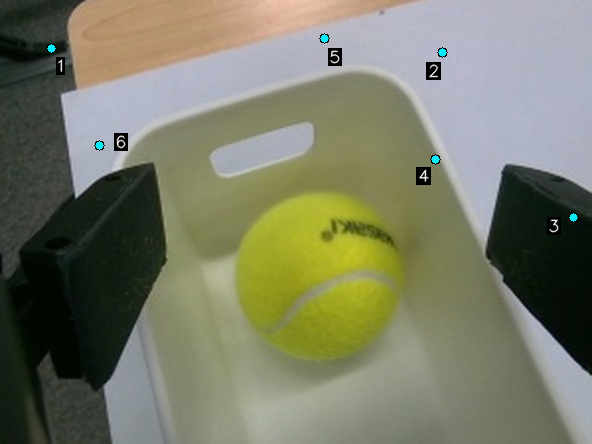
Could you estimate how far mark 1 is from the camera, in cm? 111.3
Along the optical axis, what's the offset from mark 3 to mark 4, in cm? 5.3
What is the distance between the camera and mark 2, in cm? 25.7
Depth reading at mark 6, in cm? 24.7
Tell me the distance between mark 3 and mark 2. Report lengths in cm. 21.1
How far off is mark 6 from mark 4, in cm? 19.7
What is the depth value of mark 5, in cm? 26.5
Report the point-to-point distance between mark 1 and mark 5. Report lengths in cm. 112.3
